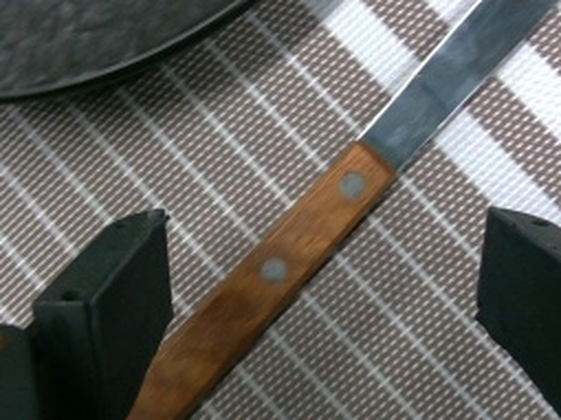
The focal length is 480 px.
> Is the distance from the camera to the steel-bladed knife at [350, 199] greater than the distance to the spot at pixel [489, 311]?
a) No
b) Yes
b
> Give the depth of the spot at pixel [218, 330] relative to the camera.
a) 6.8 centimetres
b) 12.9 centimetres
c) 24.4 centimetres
b
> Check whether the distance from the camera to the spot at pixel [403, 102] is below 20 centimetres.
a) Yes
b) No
a
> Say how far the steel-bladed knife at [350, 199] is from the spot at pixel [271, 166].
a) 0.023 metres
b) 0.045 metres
a
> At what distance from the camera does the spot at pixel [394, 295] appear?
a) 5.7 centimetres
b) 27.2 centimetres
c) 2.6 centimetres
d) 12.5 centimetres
d
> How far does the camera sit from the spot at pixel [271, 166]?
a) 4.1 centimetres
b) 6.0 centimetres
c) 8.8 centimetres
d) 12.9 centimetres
d
